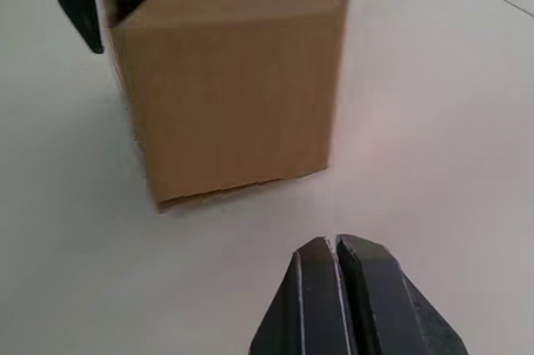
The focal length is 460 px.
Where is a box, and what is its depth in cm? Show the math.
Pixel: (227, 40)
Endpoints: (120, 78), (336, 78)
Size in the image = 336 - 120 = 216 px
Physical size ≈ 6.7 cm
Distance from the camera = focal length · physical size / size in the image = 460 · 6.7 / 216 = 14.3 cm
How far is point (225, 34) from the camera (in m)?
0.13
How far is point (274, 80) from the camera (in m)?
0.15
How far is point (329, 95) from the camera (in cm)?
15.9
